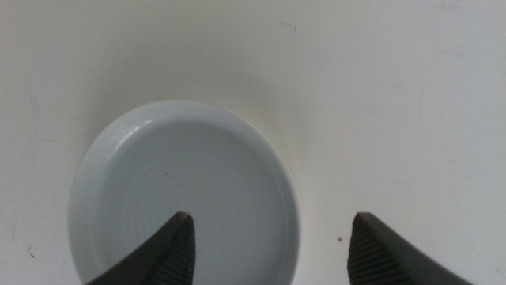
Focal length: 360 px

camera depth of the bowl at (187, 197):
0.27 metres
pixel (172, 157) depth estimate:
0.27 metres
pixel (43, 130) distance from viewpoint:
0.31 metres
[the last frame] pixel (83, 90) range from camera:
0.31 metres
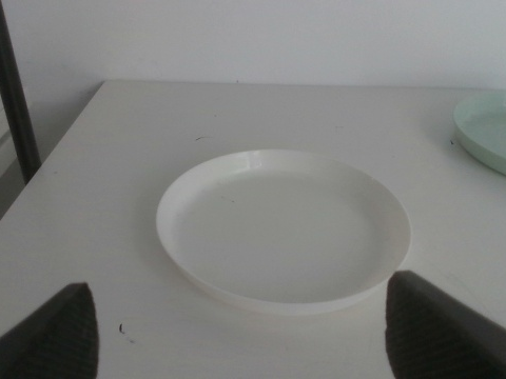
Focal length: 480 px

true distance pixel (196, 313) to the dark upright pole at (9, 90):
0.27 metres
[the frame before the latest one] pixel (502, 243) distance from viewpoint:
0.23 metres
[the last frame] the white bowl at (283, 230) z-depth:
0.38 metres
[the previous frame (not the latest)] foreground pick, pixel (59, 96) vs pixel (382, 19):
pixel (382, 19)
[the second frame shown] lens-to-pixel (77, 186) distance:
0.43 metres
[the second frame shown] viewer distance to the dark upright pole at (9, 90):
0.42 metres
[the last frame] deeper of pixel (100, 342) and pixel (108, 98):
pixel (108, 98)
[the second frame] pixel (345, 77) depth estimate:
0.62 metres
